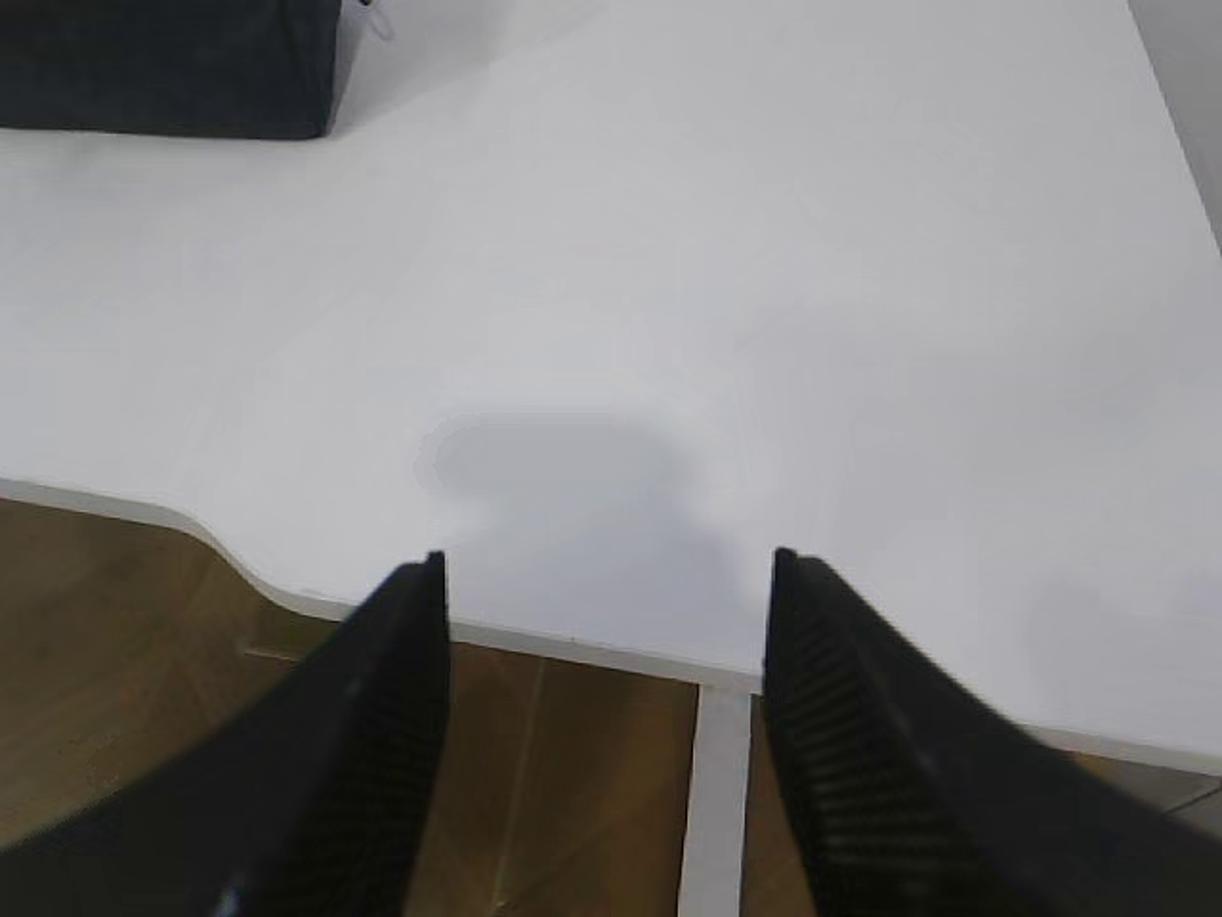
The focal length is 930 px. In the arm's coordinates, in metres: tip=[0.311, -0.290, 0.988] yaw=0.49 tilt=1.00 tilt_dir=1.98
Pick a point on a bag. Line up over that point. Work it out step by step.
Bag: pixel (180, 67)
Spot straight below the gripper: (510, 863)
Gap right in the picture ~ -0.166 m
Gap up in the picture ~ 0.331 m
Picture right, in the arm's axes = (cos(yaw), sin(yaw)) = (cos(0.49), sin(0.49)) = (0.882, 0.471)
Picture up, in the arm's axes = (-sin(yaw), cos(yaw)) = (-0.471, 0.882)
Move = gap right * picture right + gap up * picture up = -0.166 * (0.882, 0.471) + 0.331 * (-0.471, 0.882) = (-0.302, 0.214) m
Target = tip + move = (0.311, -0.290) + (-0.302, 0.214) = (0.009, -0.076) m
Length of the move = sqrt((-0.302)**2 + 0.214**2) = 0.370 m
Lined up to begin with (within 0.02 m)? 0.370 >= 0.02, so no
